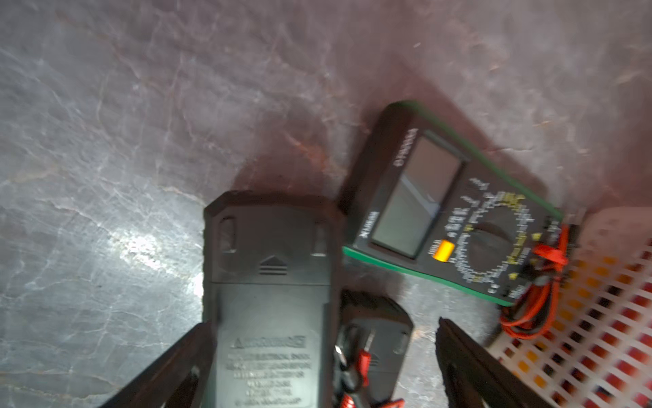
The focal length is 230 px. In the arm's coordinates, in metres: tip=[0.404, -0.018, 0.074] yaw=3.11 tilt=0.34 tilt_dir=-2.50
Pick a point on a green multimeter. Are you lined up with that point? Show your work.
Green multimeter: pixel (441, 212)
Spot straight below the gripper: (317, 311)
Error right in the image: about 0.082 m
Error up in the image: about 0.033 m
Image right, in the arm's axes = (cos(yaw), sin(yaw)) = (cos(3.11), sin(3.11)) = (-1.000, 0.032)
Image up, in the arm's axes = (-sin(yaw), cos(yaw)) = (-0.032, -1.000)
Move = error right * image right + error up * image up = 0.082 * (-1.000, 0.032) + 0.033 * (-0.032, -1.000) = (-0.083, -0.030) m
Goal = tip + move = (0.404, -0.018) + (-0.083, -0.030) = (0.321, -0.048) m
Distance to move = sqrt((-0.083)^2 + (-0.030)^2) = 0.088 m
Lined up (within 0.02 m)? 0.088 >= 0.02, so no
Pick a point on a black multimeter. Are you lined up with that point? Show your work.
Black multimeter: pixel (271, 283)
Spot straight below the gripper: (317, 311)
Error right in the image: about -0.020 m
Error up in the image: about 0.014 m
Image right, in the arm's axes = (cos(yaw), sin(yaw)) = (cos(3.11), sin(3.11)) = (-1.000, 0.032)
Image up, in the arm's axes = (-sin(yaw), cos(yaw)) = (-0.032, -1.000)
Move = error right * image right + error up * image up = -0.020 * (-1.000, 0.032) + 0.014 * (-0.032, -1.000) = (0.020, -0.015) m
Goal = tip + move = (0.404, -0.018) + (0.020, -0.015) = (0.424, -0.033) m
Distance to move = sqrt(0.020^2 + (-0.015)^2) = 0.025 m
Lined up (within 0.02 m)? 0.025 >= 0.02, so no
